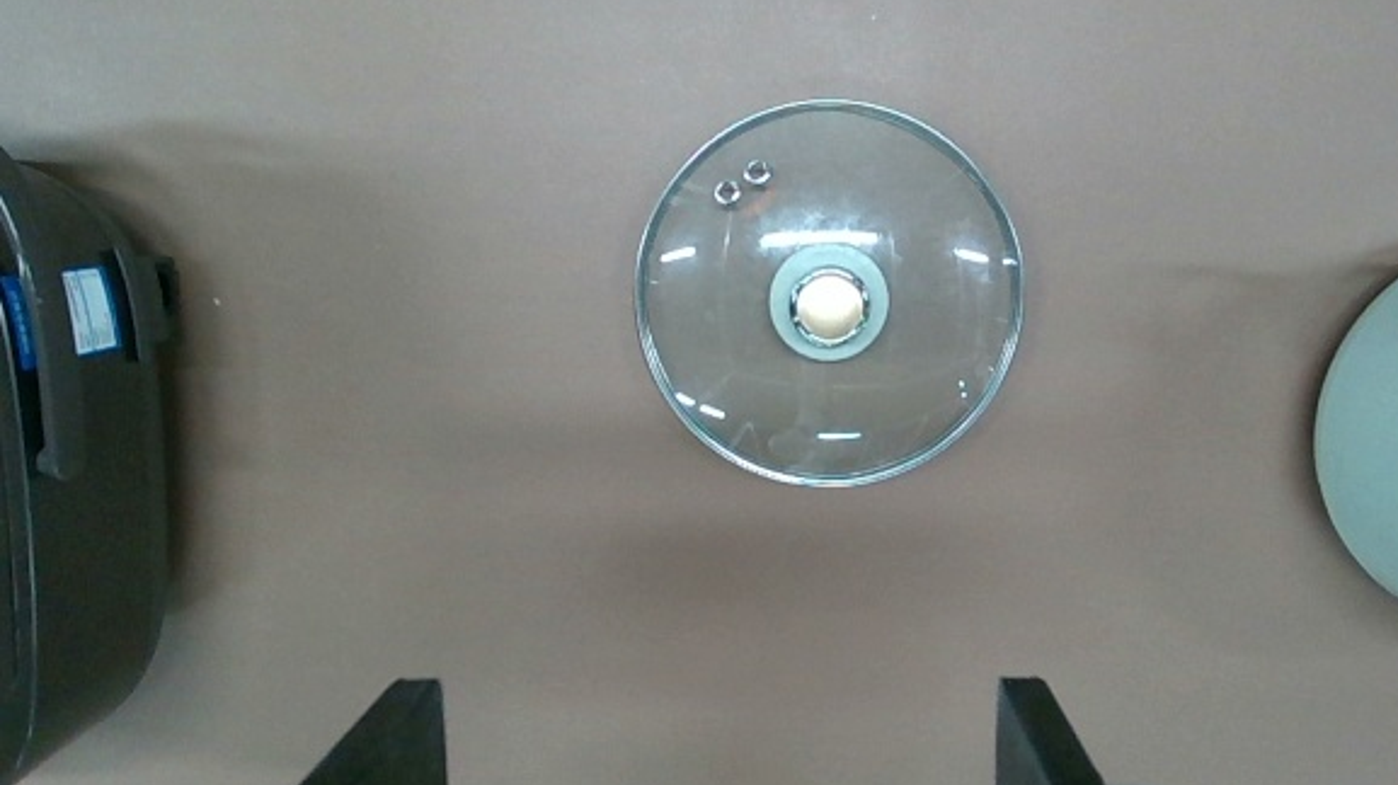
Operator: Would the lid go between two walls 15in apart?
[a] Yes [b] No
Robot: a
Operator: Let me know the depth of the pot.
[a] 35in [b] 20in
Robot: b
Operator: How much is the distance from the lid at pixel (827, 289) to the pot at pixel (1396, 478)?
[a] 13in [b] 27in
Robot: a
